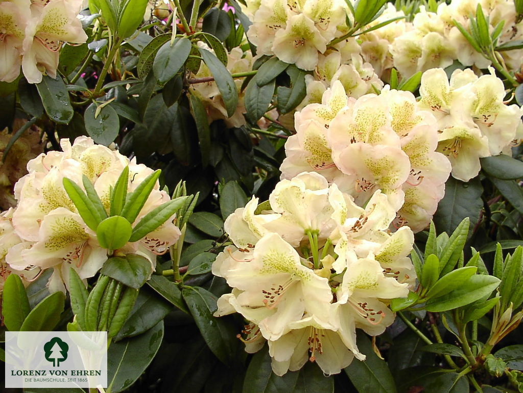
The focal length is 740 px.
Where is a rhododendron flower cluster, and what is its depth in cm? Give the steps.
Position in the image: (312, 272)
Edges: (242, 340), (386, 200)
Apparent span = √((386 − 242)² + (340 − 200)²) = 201 px
Physical span ≈ 15.5 cm
Depth = focal length × physical span ÷ apparent span = 740 × 15.5 ÷ 201 = 57.1 cm
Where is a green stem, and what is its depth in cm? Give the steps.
Position in the image: (107, 66)
Edges: (94, 95), (119, 38)
Apparent span = √((119 − 94)² + (95 − 38)²) = 62 px
Physical span ≈ 6.2 cm
Depth = focal length × physical span ÷ apparent span = 740 × 6.2 ÷ 62 = 74.0 cm
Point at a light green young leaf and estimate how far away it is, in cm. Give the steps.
Position in the image: (156, 218)
Edges: (129, 239), (188, 197)
Apparent span = √((188 − 129)² + (239 − 197)²) = 72 px
Physical span ≈ 5.4 cm
Depth = focal length × physical span ÷ apparent span = 740 × 5.4 ÷ 72 = 55.5 cm
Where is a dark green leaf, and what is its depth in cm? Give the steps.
Position in the image: (208, 320)
Edges: (191, 286), (227, 363)
Apparent span = √((227 − 191)² + (363 − 286)²) = 85 px
Physical span ≈ 6.9 cm
Depth = focal length × physical span ÷ apparent span = 740 × 6.9 ÷ 85 = 60.1 cm
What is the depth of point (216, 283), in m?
0.671
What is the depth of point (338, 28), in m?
0.816
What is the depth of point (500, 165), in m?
0.720
